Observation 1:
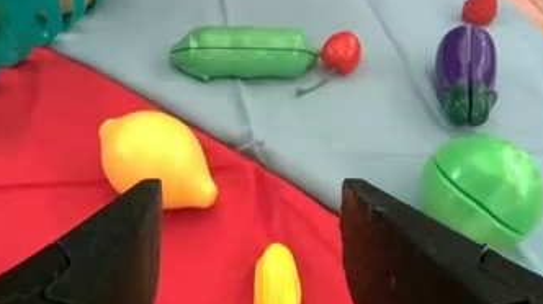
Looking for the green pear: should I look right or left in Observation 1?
Right
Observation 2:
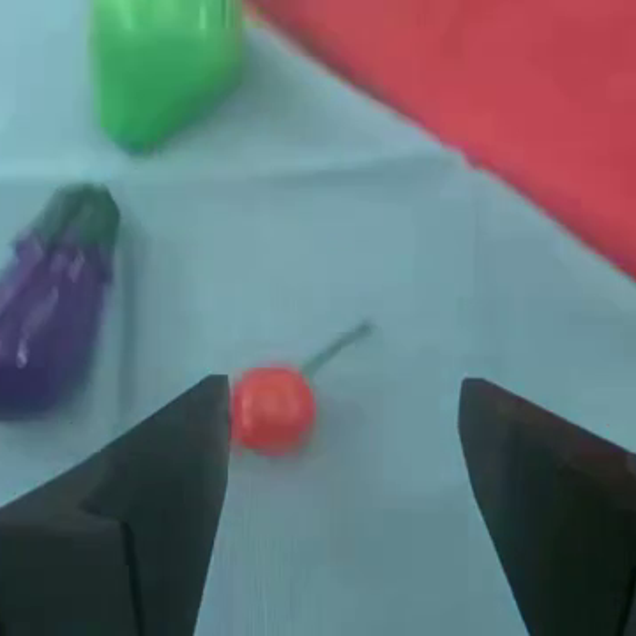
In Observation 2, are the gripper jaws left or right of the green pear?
Right
